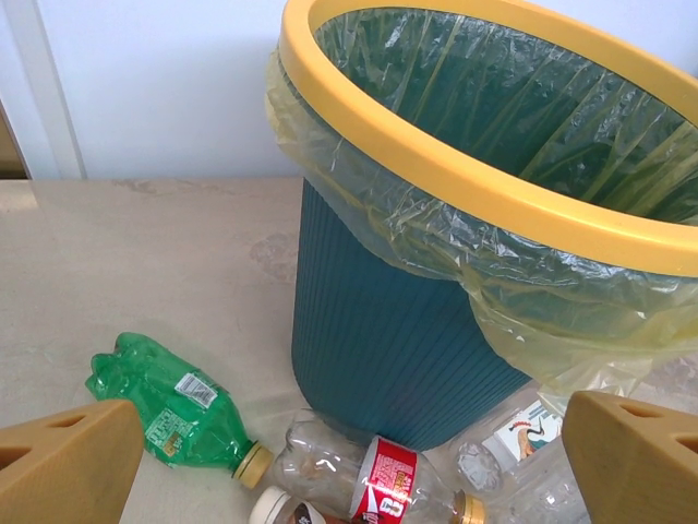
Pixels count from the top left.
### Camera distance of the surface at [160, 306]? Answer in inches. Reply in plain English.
The surface at [160, 306] is at a depth of 16.9 inches.

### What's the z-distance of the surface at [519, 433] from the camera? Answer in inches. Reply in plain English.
The surface at [519, 433] appears at a camera distance of 13.4 inches.

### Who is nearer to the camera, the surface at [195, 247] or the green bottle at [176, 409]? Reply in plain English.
When the surface at [195, 247] and the green bottle at [176, 409] are compared by distance to the camera, the closer is the green bottle at [176, 409].

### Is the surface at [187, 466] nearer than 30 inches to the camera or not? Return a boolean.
true

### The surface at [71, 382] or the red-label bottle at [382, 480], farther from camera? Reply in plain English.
Measured from the camera, the farther of the surface at [71, 382] and the red-label bottle at [382, 480] is the surface at [71, 382].

